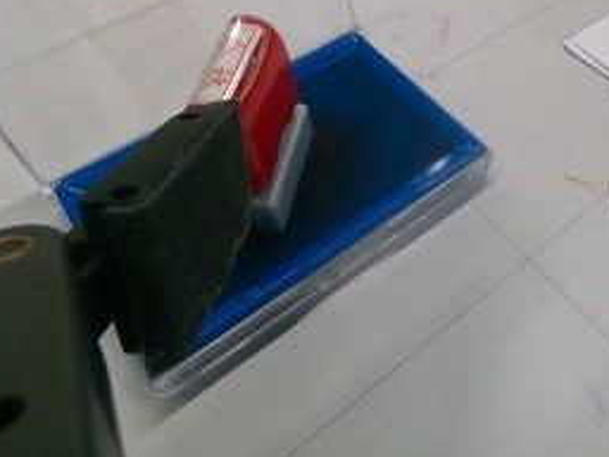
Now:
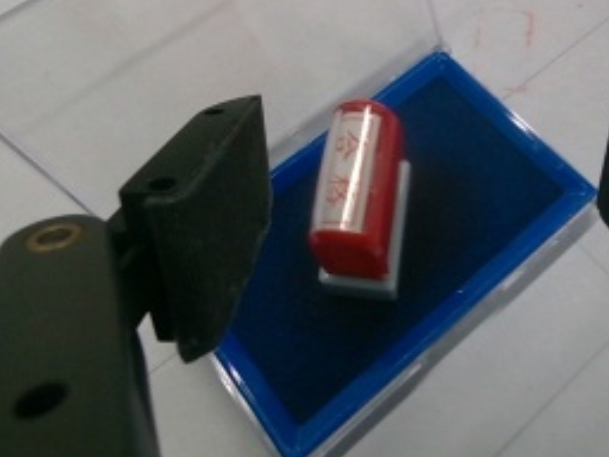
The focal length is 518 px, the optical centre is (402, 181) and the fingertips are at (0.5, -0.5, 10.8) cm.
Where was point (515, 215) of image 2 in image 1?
[408, 165]
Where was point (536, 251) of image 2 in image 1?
[424, 196]
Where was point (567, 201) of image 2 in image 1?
[457, 155]
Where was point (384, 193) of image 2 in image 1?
[269, 109]
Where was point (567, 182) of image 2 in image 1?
[460, 139]
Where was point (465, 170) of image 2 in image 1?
[366, 127]
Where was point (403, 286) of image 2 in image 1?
[292, 220]
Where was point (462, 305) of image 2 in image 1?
[347, 236]
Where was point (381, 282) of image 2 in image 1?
[262, 199]
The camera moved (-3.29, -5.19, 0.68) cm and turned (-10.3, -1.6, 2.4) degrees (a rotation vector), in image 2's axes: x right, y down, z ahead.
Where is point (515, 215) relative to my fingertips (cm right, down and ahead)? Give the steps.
In image 1: (408, 165)
Lens distortion: small
With the camera's turn undone = (408, 165) rotated by (10.3, 1.6, -2.4) degrees = (420, 70)
Parallax in y = 70 - 215 = -145 px
Pixels from centre = 70 - 181 = -111 px
Depth = (focal length * move down - pixels from centre * move ahead) / parallax = (518 * (-5.19) - (-111) * 0.68) / (-145) = (-2688.42 - (-75.48)) / (-145) = -2612.94 / (-145) = 18.0 cm
Right of the camera = (x - centre x) * depth / focal length = (515 - 402) * 18.0 / 518 = 3.9 cm
Down from the camera = (y - centre y) * depth / focal length = (215 - 181) * 18.0 / 518 = 1.2 cm
From the fingertips = (right, down, depth) - fingertips = (3.9, 1.2, 18.0) - (0.5, -0.5, 10.8) = (3.4, 1.7, 7.2) cm
Would closing now pinch that exact spot? no
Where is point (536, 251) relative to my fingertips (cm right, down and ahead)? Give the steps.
In image 1: (424, 196)
Lens distortion: small
With the camera's turn undone = (424, 196) rotated by (10.3, 1.6, -2.4) degrees = (438, 101)
Parallax in y = 101 - 251 = -150 px
Pixels from centre = 101 - 181 = -80 px
Depth = (focal length * move down - pixels from centre * move ahead) / parallax = (518 * (-5.19) - (-80) * 0.68) / (-150) = (-2688.42 - (-54.4)) / (-150) = -2634.02 / (-150) = 17.6 cm
Right of the camera = (x - centre x) * depth / focal length = (536 - 402) * 17.6 / 518 = 4.6 cm
Down from the camera = (y - centre y) * depth / focal length = (251 - 181) * 17.6 / 518 = 2.4 cm
From the fingertips = (right, down, depth) - fingertips = (4.6, 2.4, 17.6) - (0.5, -0.5, 10.8) = (4.1, 2.9, 6.8) cm
Would closing now pinch that exact spot? no
